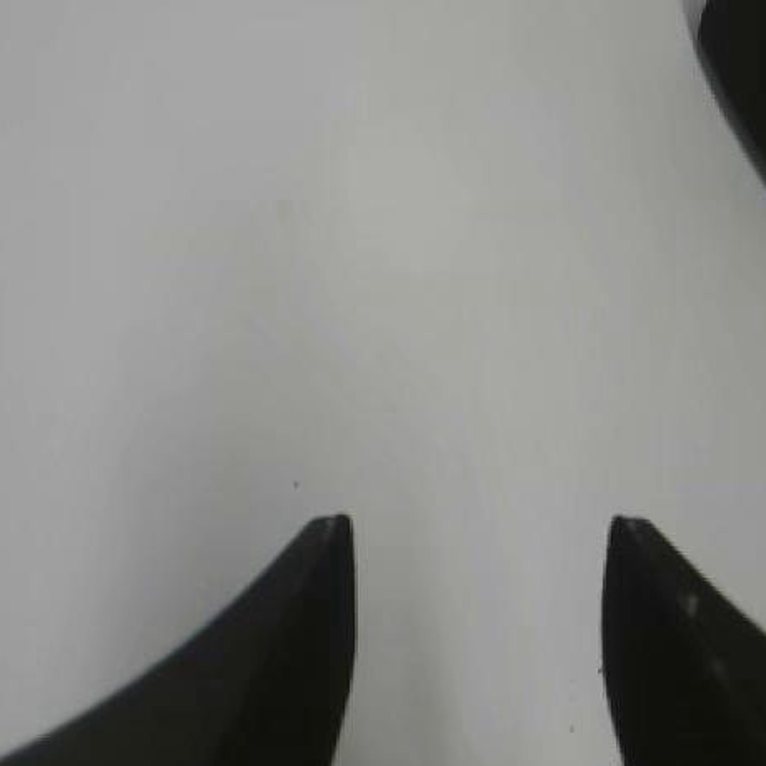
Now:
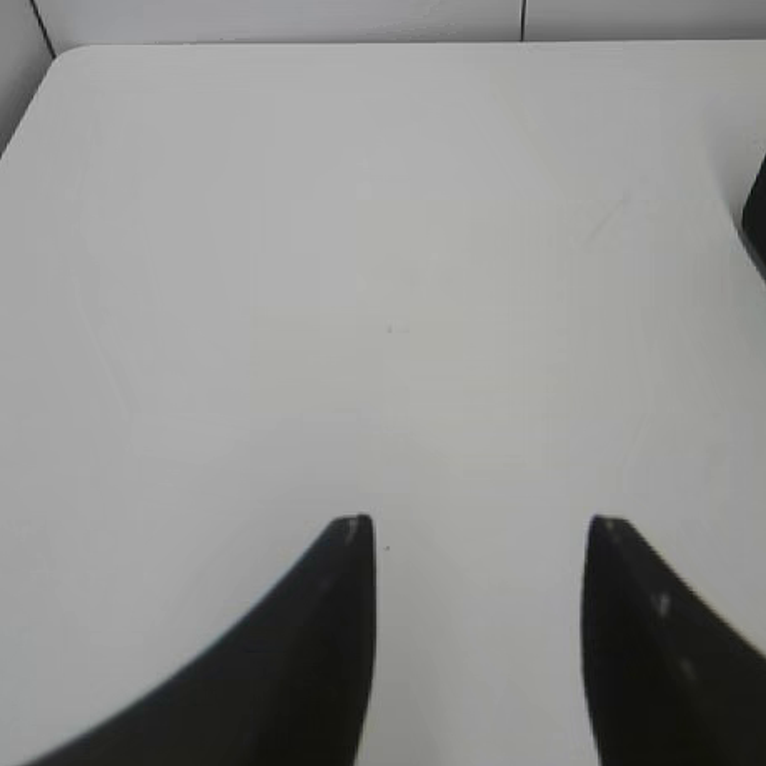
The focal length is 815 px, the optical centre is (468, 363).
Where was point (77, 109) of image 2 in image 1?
out of view
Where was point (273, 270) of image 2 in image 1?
[113, 185]
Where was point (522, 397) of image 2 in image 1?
[425, 340]
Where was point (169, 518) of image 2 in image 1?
[8, 535]
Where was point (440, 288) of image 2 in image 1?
[323, 198]
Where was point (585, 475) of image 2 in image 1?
[499, 436]
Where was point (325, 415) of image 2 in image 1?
[190, 382]
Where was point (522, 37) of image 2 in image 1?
out of view
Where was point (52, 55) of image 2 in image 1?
out of view
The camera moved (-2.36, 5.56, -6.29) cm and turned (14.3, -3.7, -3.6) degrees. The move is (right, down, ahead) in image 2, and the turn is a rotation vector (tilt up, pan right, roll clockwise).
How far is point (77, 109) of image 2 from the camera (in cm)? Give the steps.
Same point in image 1: out of view, so can't triangulate
Depth by eye ~ 54.0 cm
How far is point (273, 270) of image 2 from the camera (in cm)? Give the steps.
Same point in image 1: (113, 185)
Lens distortion: small
Corrected for the turn = (113, 185) rotated by (-14.3, 3.7, 3.6) degrees = (187, 374)
Shift in y = 374 - 270 = 104 px
Pixels from centre = 374 - 363 = 11 px
Depth = (focal length * move down - pixels from centre * move ahead) / shift = (815 * 5.56 - 11 * (-6.29)) / 104 = (4531.4 - (-69.19)) / 104 = 4600.59 / 104 = 44.2 cm
